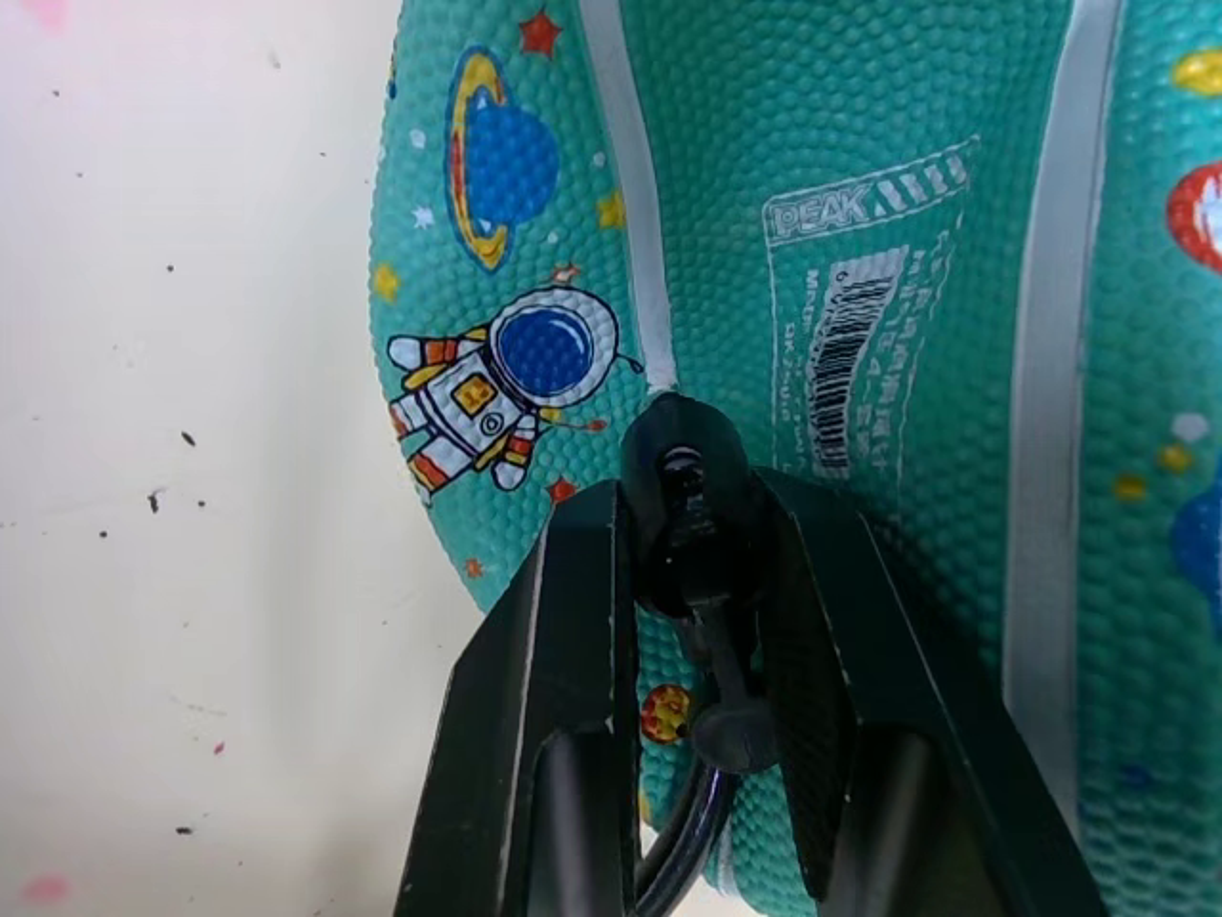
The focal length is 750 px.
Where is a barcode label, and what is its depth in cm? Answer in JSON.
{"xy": [863, 285], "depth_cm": 9.9}
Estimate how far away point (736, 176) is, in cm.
10.5
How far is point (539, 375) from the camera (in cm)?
11.1
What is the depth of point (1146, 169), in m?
0.07
